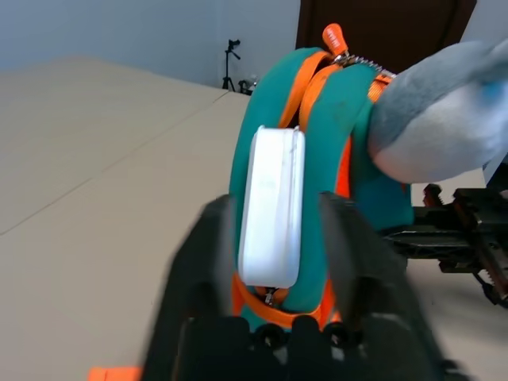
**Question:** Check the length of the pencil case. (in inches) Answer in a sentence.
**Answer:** The actual length of the pencil case is close to 3.4 in.

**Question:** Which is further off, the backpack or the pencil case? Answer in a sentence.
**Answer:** Of the two, the backpack and the pencil case, the farther is the backpack.

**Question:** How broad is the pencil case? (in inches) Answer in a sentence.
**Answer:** The pencil case has a width of 1.1 in.

